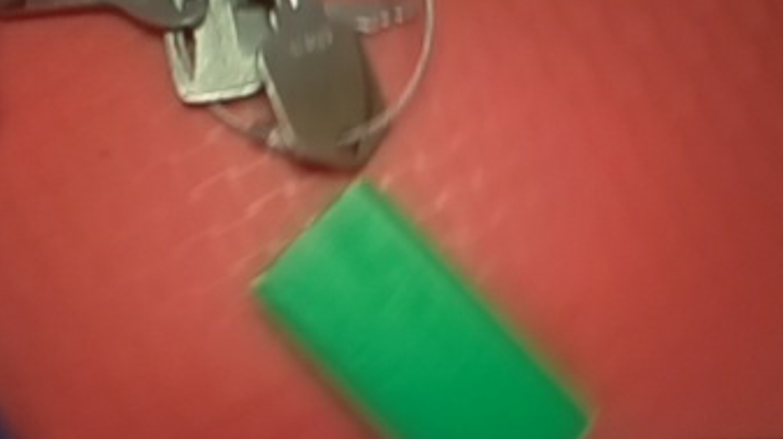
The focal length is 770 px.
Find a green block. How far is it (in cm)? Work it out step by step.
Position in the image: (421, 354)
Edge pixels: (363, 413), (486, 297)
Span in the image = √((486 − 363)² + (413 − 297)²) = 169 px
Real span ≈ 3.1 cm
Distance = focal length × real span / span in the image = 770 × 3.1 / 169 = 14.1 cm
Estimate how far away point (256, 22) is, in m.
0.146
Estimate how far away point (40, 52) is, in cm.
14.7
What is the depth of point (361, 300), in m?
0.139
